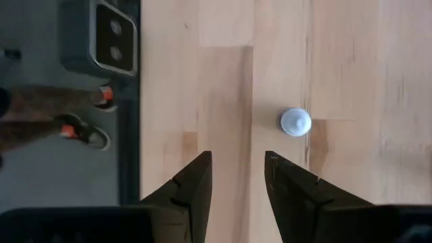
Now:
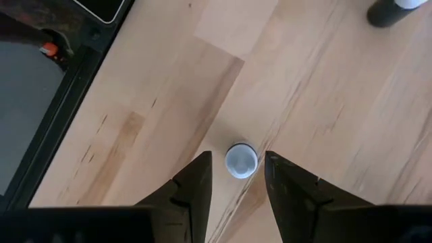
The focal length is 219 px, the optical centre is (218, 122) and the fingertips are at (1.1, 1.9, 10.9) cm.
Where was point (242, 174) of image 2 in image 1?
[302, 131]
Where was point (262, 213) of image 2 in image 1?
[332, 159]
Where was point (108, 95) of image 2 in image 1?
[158, 129]
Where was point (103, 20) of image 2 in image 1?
[126, 71]
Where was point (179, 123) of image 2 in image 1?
[225, 121]
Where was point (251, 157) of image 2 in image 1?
[301, 116]
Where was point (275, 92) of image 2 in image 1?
[291, 56]
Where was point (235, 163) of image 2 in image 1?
[293, 125]
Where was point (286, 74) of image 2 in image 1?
[292, 38]
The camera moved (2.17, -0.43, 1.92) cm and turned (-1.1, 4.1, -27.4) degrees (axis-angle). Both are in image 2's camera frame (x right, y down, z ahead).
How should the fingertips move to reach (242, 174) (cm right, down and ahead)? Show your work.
In image 1: (302, 131)
Lens distortion: small
With the camera's turn undone = (302, 131) rotated by (1.1, -4.1, 27.4) degrees = (273, 160)
Shift in x = 273 - 242 = 31 px
Pixels from centre = 273 - 218 = 55 px
Depth = (focal length * move right - pixels from centre * move ahead) / shift = (219 * 2.17 - 55 * 1.92) / 31 = (475.23 - 105.6) / 31 = 369.63 / 31 = 11.9 cm
Right of the camera = (x - centre x) * depth / focal length = (242 - 218) * 11.9 / 219 = 1.3 cm
Down from the camera = (y - centre y) * depth / focal length = (174 - 122) * 11.9 / 219 = 2.8 cm
From the fingertips = (right, down, depth) - fingertips = (1.3, 2.8, 11.9) - (1.1, 1.9, 10.9) = (0.2, 0.9, 1.0) cm
Would closing now pinch that exact spot? maybe
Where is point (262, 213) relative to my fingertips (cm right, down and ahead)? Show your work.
In image 1: (332, 159)
Lens distortion: small
With the camera's turn undone = (332, 159) rotated by (1.1, -4.1, 27.4) degrees = (285, 197)
Shift in x = 285 - 262 = 23 px
Pixels from centre = 285 - 218 = 67 px
Depth = (focal length * move right - pixels from centre * move ahead) / shift = (219 * 2.17 - 67 * 1.92) / 23 = (475.23 - 128.64) / 23 = 346.59 / 23 = 15.1 cm
Right of the camera = (x - centre x) * depth / focal length = (262 - 218) * 15.1 / 219 = 3.0 cm
Down from the camera = (y - centre y) * depth / focal length = (213 - 122) * 15.1 / 219 = 6.3 cm
From the fingertips = (right, down, depth) - fingertips = (3.0, 6.3, 15.1) - (1.1, 1.9, 10.9) = (1.9, 4.4, 4.2) cm
Would closing now pinch that exact spot? no
